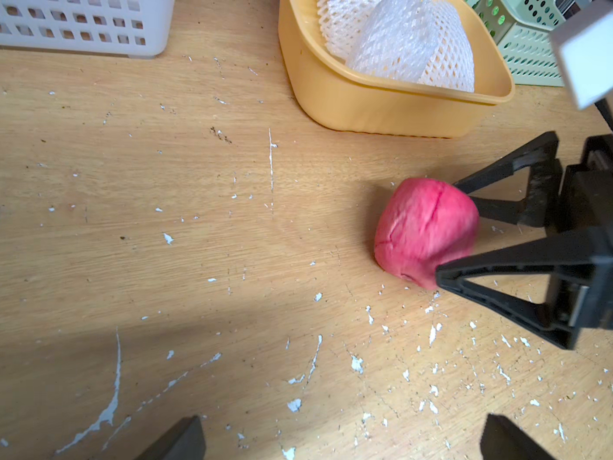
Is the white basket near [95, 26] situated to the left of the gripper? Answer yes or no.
yes

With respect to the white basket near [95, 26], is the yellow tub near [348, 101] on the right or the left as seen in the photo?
right

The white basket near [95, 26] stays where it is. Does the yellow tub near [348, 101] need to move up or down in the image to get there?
up

